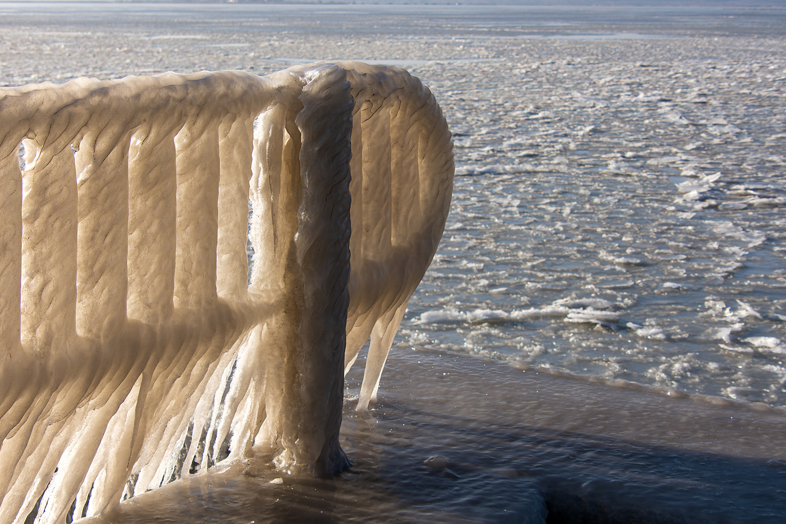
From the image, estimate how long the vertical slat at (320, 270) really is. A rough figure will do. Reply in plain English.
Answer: Lengthwise, the vertical slat at (320, 270) comes in at around 1.1 m.
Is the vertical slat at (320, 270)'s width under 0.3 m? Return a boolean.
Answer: true
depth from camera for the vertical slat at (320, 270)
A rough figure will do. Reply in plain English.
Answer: The vertical slat at (320, 270) sits 3.0 m from the camera.
